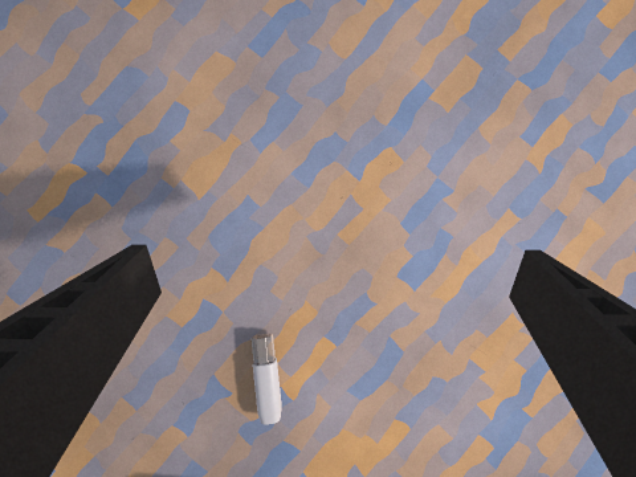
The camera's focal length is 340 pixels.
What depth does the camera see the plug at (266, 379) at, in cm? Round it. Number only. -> 20
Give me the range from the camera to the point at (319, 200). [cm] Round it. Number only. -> 21
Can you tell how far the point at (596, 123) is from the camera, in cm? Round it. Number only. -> 21
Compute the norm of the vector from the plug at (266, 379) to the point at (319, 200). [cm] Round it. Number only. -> 11
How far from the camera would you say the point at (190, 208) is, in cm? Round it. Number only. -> 21
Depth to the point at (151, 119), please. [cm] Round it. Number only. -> 21
